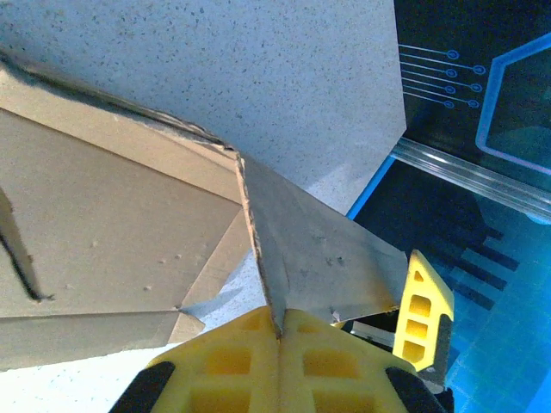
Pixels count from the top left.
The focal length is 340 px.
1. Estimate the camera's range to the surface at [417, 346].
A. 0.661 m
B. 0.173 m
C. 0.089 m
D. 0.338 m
B.
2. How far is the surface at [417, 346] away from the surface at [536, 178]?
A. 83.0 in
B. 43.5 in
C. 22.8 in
C.
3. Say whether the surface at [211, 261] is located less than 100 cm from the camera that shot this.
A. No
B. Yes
B.
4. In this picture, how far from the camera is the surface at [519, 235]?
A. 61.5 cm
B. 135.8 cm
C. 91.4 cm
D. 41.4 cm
A.
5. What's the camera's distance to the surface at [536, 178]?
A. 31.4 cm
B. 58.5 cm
B.
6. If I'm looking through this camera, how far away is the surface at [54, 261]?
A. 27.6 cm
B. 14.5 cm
A.
